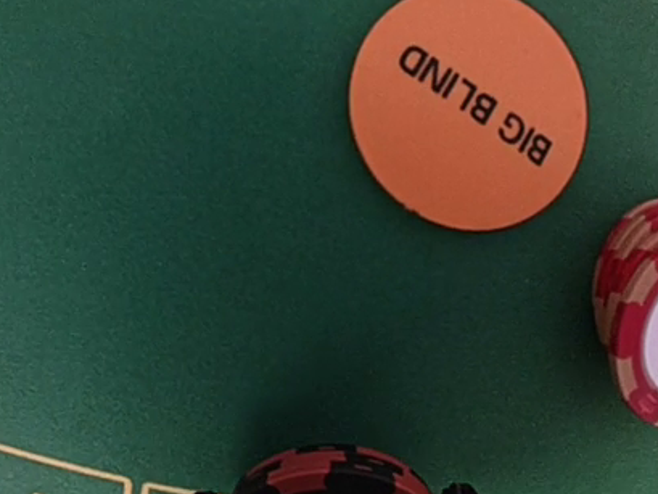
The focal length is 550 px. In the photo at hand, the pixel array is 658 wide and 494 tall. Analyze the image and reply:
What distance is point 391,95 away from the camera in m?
0.10

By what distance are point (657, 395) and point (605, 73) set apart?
69 mm

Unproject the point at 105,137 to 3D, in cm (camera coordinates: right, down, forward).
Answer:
(-4.3, -2.1, 9.9)

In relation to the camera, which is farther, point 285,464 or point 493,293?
point 493,293

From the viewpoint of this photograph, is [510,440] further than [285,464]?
Yes

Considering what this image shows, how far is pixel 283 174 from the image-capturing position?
102mm

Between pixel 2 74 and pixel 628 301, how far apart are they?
131 millimetres

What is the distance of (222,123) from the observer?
0.10 m

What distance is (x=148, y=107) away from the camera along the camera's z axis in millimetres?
99

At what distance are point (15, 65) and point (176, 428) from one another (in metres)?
0.08

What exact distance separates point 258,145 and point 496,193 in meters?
0.05

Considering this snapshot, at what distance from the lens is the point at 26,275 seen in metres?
0.10

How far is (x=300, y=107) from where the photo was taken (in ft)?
0.33

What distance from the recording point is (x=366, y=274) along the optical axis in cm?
10.5

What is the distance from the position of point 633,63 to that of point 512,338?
68mm

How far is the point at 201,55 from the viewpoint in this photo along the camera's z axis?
99 millimetres

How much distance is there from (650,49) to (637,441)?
93 mm

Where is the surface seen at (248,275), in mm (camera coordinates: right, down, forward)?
(-15, 5, 103)

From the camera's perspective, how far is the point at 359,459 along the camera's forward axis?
86mm

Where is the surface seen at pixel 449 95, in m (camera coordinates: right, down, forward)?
(0.023, -0.029, 0.102)
